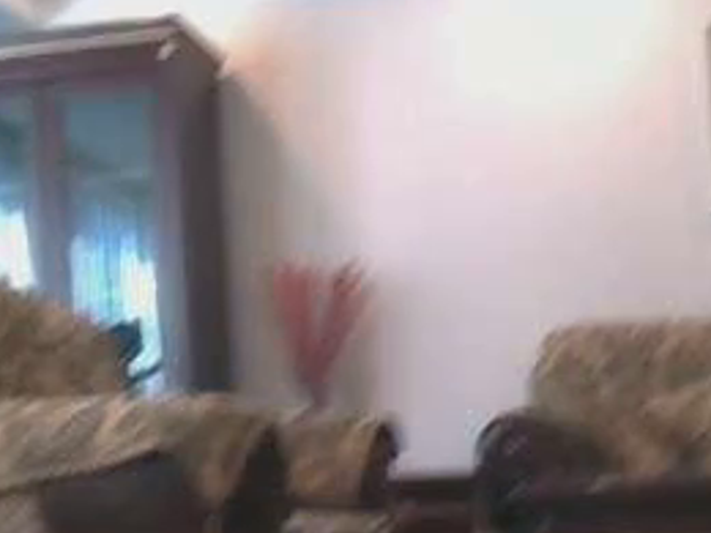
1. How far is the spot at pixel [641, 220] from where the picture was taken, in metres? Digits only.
3.73
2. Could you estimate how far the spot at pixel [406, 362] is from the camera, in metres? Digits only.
3.86
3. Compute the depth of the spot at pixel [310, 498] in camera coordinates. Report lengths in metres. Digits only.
2.27
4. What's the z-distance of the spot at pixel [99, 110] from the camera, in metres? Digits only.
3.87
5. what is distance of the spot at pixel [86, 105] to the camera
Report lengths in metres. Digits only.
3.89
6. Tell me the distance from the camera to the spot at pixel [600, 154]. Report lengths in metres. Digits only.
3.81
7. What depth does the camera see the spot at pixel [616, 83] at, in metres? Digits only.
3.84
